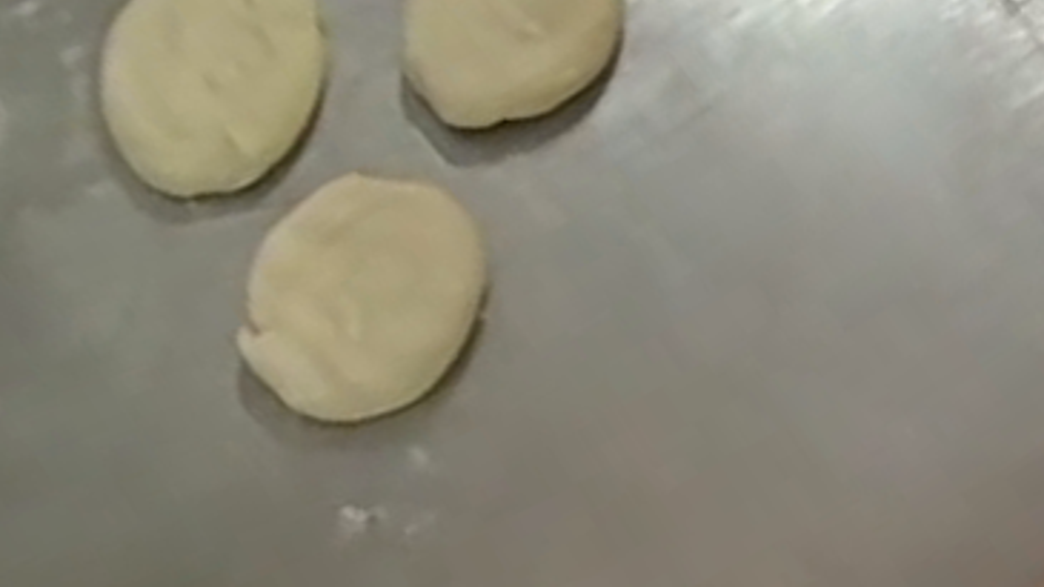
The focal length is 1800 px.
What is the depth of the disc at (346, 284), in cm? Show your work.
Endpoints: (246, 296), (486, 296)
True span ~ 7.3 cm
Span in the image = 486 - 246 = 240 px
Distance = focal length * true span / span in the image = 1800 * 7.3 / 240 = 54.8 cm
